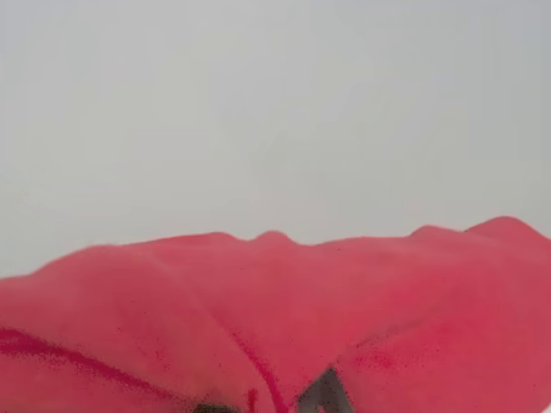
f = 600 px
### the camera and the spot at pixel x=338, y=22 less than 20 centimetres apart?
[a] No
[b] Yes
[a]

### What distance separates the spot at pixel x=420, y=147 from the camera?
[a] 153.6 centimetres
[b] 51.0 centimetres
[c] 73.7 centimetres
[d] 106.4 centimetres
[b]

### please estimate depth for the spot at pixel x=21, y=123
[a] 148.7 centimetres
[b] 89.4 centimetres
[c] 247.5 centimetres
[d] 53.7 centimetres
[d]

